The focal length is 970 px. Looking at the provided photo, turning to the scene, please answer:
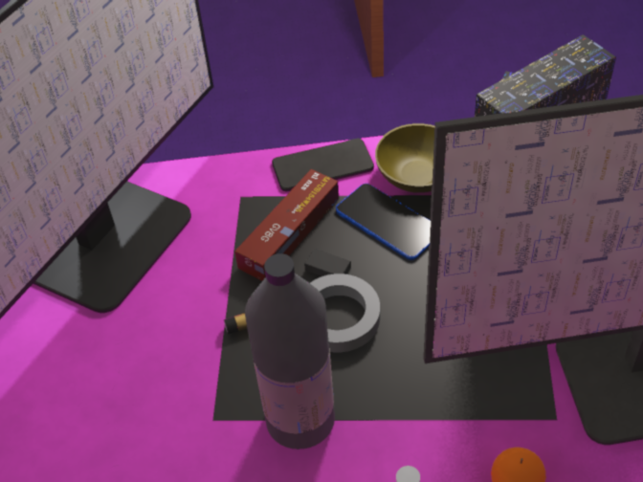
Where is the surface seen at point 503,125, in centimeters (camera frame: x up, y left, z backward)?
(10.2, -16.1, -84.8)

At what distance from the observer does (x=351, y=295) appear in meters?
1.345

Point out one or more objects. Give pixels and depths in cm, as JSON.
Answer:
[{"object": "phone", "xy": [387, 220], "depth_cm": 142.5}, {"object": "box", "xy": [288, 223], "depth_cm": 139.0}, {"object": "monitor", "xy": [56, 155], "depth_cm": 125.1}, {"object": "bottle", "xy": [291, 356], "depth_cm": 104.3}]

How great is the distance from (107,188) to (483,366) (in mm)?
578

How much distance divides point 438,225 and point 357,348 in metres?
0.394

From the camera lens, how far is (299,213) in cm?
140.1

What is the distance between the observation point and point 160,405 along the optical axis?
1.254m

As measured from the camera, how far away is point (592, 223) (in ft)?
3.184

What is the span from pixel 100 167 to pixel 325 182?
323 mm

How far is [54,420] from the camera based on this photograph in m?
1.249

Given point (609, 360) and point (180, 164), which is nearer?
point (609, 360)

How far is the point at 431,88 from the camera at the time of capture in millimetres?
2560

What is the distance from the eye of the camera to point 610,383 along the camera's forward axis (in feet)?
4.018

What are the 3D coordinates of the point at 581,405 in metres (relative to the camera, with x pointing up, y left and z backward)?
(-0.207, -0.327, -1.208)

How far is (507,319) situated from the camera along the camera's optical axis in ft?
3.546

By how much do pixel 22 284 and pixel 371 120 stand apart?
1366mm

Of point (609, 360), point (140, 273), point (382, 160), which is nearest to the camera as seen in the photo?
point (609, 360)

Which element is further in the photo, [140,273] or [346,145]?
[346,145]
